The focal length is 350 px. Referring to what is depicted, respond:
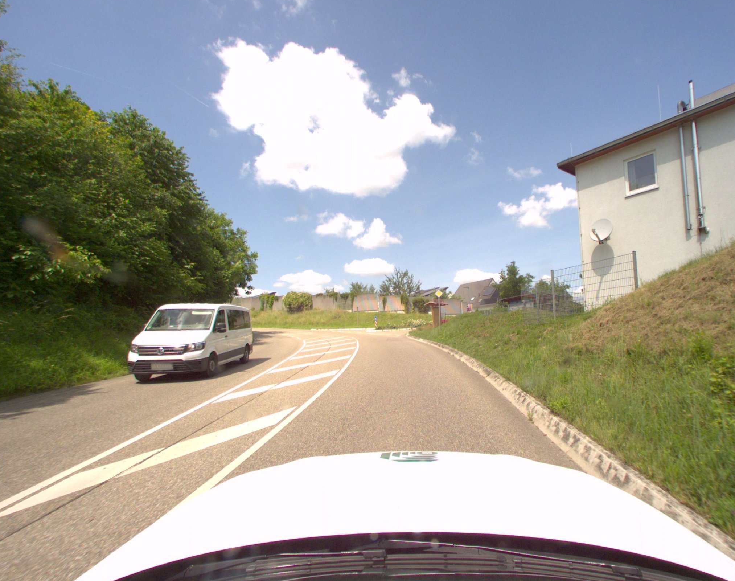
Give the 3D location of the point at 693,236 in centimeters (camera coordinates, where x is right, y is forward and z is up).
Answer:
(960, 951, 158)

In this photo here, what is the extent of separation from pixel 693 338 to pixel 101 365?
15.2 meters

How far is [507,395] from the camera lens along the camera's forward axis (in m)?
6.50

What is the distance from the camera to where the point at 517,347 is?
1017 centimetres

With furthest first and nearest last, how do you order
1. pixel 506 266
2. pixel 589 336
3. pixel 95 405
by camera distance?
pixel 506 266
pixel 95 405
pixel 589 336

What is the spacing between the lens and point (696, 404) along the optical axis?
314 cm

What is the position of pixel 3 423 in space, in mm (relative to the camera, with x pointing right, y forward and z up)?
(-6140, 6555, -2266)

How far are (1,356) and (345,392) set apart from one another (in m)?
9.15

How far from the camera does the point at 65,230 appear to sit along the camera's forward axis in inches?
577

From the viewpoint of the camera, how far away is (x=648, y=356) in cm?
463

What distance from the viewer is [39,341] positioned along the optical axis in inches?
457

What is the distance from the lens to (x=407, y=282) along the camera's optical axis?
6597cm

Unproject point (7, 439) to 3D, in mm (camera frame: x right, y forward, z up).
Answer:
(-5097, 5485, -2133)

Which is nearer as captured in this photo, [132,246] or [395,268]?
[132,246]

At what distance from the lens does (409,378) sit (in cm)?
925

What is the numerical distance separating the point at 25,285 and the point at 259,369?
7.54 m

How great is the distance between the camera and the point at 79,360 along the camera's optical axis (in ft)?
39.5

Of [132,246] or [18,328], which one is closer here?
[18,328]

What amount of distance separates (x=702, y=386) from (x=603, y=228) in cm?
941

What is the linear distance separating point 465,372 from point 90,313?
14466 millimetres

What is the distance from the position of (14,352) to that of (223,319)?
5076 millimetres

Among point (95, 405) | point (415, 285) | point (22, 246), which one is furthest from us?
point (415, 285)

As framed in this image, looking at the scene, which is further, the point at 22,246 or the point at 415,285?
the point at 415,285
